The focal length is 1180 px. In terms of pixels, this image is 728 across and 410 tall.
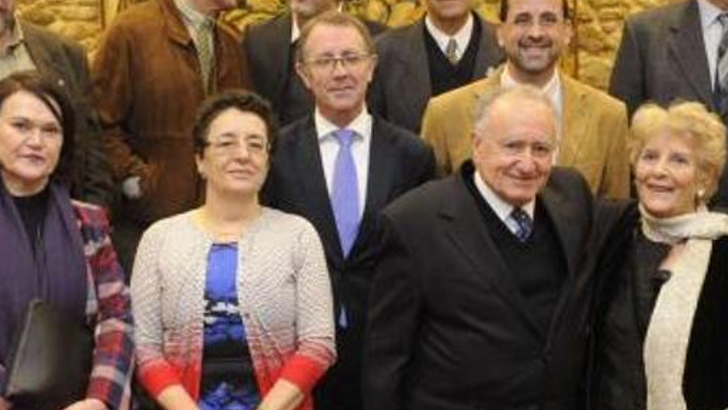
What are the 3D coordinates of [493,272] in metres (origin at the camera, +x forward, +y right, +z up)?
(2.66, 0.29, -0.15)

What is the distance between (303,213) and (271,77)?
3.28 feet

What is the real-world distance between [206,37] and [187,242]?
123cm

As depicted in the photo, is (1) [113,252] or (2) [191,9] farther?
(2) [191,9]

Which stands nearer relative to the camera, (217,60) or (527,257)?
(527,257)

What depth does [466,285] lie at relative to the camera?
266 cm

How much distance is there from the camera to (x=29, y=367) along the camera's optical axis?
2458 mm

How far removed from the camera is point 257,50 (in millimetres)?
4003

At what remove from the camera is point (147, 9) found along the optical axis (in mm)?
3727

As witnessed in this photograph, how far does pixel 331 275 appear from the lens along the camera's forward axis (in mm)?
3024

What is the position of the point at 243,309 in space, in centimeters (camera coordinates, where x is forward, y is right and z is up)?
(265, -27, -24)

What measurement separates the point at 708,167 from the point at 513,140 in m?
0.47

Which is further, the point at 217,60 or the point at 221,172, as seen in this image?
the point at 217,60

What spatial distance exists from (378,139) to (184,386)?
88 cm

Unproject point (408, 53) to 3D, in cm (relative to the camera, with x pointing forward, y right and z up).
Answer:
(388, 15, 50)

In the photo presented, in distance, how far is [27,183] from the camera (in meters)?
2.61

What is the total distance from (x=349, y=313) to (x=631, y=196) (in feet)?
3.47

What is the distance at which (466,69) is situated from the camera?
396 centimetres

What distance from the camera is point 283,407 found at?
266cm

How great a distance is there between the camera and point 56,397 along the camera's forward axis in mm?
2526

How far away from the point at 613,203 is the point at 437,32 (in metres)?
1.33
